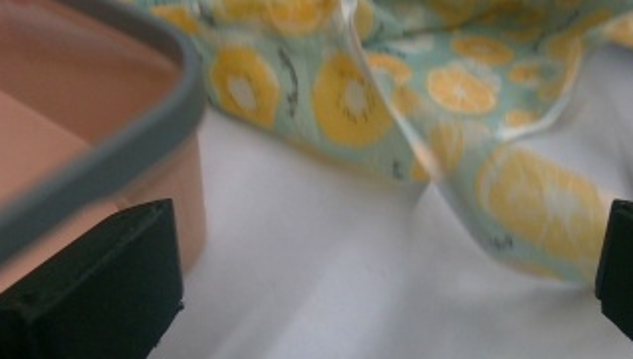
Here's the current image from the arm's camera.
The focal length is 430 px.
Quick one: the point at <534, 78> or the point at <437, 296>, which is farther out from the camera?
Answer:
Of the two, the point at <437, 296> and the point at <534, 78>, the farther is the point at <534, 78>.
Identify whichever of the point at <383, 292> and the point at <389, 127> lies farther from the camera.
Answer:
Depth comparison of the point at <383, 292> and the point at <389, 127>: the farther is the point at <389, 127>.
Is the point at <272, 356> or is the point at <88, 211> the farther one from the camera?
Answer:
From the camera's viewpoint, the farther of the point at <272, 356> and the point at <88, 211> is the point at <272, 356>.
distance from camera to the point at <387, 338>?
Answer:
In camera coordinates, the point at <387, 338> has a depth of 17.5cm.
